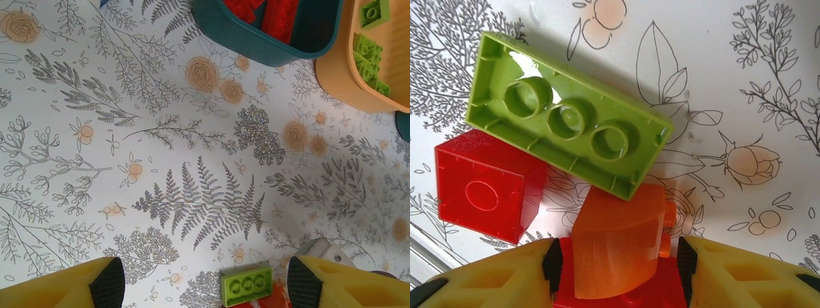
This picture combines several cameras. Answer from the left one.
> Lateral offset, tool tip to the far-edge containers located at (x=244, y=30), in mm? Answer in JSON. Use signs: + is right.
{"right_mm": 40}
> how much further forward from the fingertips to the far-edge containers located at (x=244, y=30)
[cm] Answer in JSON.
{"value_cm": 22.6}
